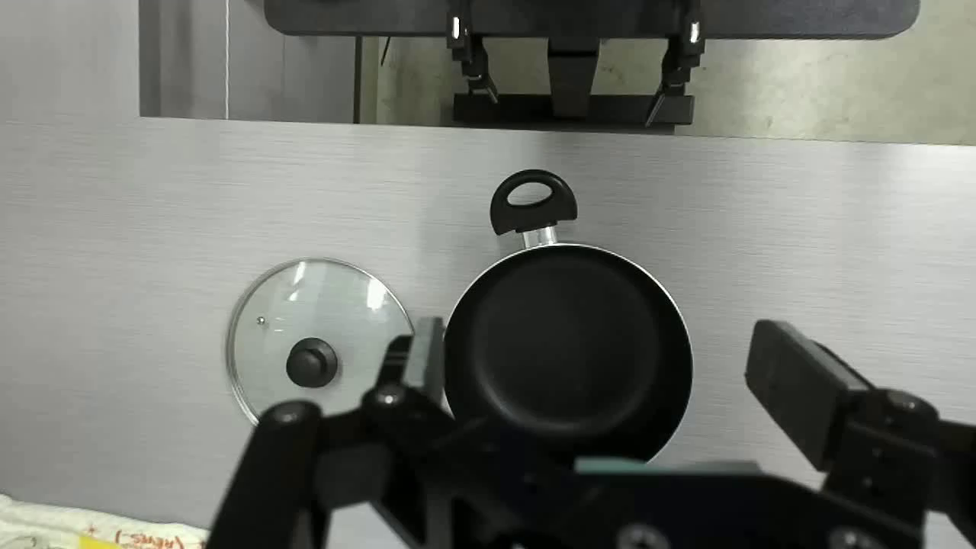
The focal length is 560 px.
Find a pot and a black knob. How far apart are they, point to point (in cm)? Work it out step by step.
Pot: pixel (567, 345), depth ≈ 63.3 cm
Black knob: pixel (313, 361), depth ≈ 63.1 cm
Gap across the image ≈ 28.7 cm
Depth gap = 63.3 - 63.1 = 0.2 cm
Total distance = √(gap across the image² + depth gap²) = √(28.7² + 0.2²) = 28.7 cm
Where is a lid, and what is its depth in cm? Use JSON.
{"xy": [320, 319], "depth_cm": 69.4}
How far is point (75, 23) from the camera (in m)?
0.705
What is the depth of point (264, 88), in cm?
103.7
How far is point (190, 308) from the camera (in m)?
0.724
